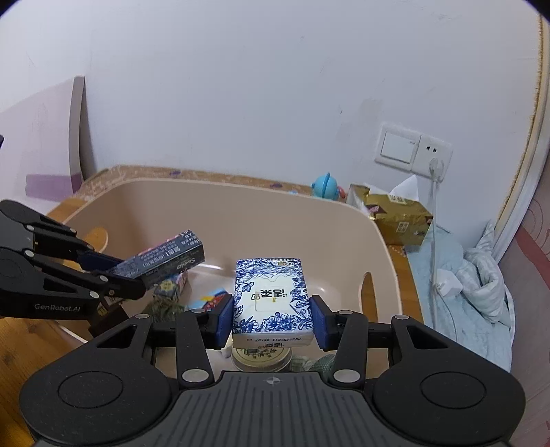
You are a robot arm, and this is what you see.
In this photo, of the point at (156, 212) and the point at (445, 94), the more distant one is the point at (445, 94).
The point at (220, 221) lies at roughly 0.29 m from the camera.
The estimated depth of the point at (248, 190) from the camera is 0.27 m.
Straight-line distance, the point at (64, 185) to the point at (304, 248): 0.74 m.
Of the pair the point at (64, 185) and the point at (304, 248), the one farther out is the point at (64, 185).
